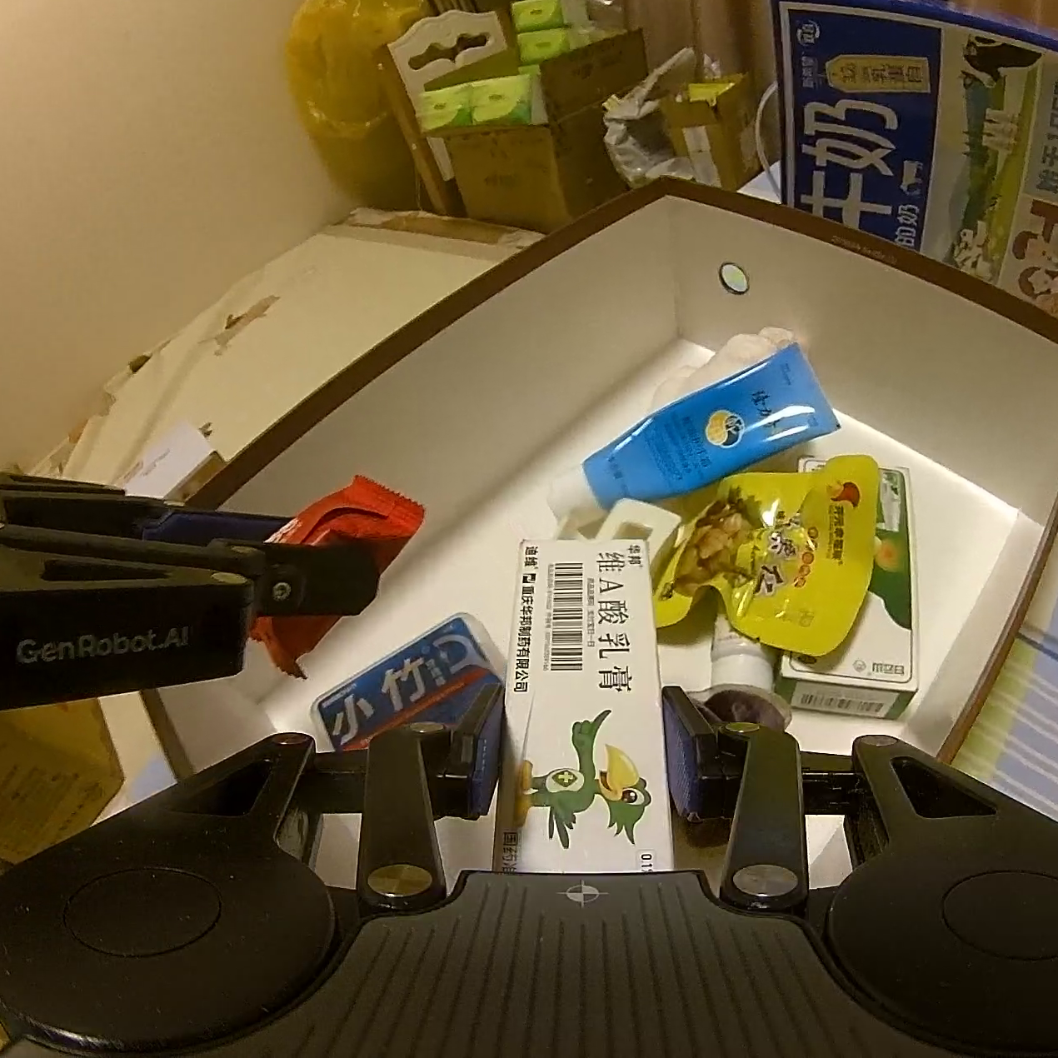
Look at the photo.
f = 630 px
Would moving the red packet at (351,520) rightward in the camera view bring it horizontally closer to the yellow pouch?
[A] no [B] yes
B
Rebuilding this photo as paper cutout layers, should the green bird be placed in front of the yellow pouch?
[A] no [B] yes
B
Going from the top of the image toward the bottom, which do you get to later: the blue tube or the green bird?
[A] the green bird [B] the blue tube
A
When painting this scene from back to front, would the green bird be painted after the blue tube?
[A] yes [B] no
A
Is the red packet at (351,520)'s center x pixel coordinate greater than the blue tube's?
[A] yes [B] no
B
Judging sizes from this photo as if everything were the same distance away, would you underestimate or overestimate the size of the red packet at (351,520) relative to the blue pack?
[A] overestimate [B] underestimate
A
